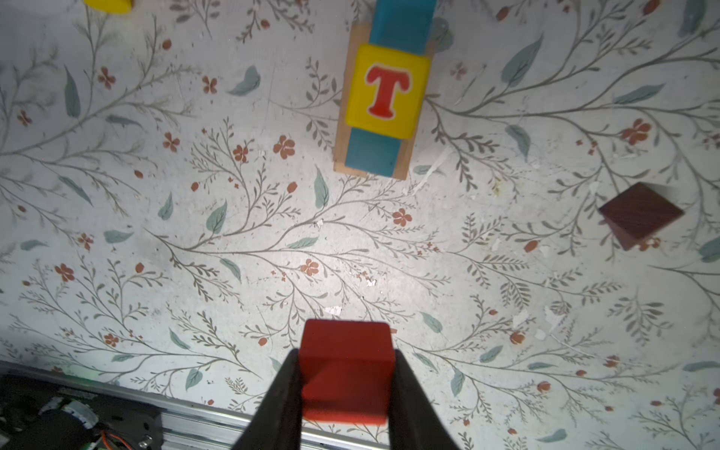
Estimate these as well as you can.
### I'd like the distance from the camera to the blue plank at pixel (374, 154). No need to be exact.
15 cm

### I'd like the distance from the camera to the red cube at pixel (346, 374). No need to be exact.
8 cm

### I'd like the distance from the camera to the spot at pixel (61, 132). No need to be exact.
21 cm

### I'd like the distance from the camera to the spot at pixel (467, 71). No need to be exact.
17 cm

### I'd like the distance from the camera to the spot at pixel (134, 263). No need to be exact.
24 cm

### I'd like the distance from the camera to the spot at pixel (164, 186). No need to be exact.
21 cm

